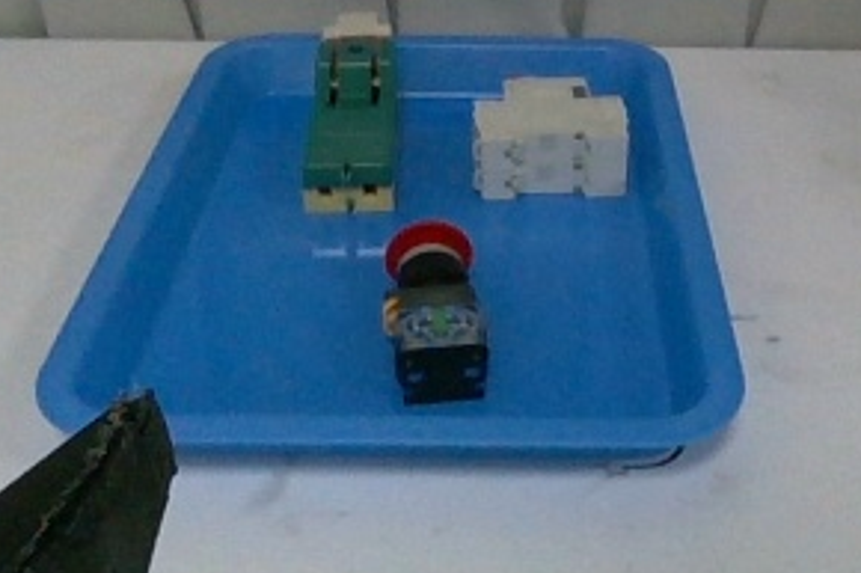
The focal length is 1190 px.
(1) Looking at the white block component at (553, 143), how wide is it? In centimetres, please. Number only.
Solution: 7.8
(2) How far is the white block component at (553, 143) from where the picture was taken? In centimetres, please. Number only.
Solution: 59.9
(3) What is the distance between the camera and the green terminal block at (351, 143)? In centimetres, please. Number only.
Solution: 58.9
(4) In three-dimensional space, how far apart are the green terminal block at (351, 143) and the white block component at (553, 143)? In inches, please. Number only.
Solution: 4.0
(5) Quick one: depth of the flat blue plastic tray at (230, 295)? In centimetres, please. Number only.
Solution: 53.3
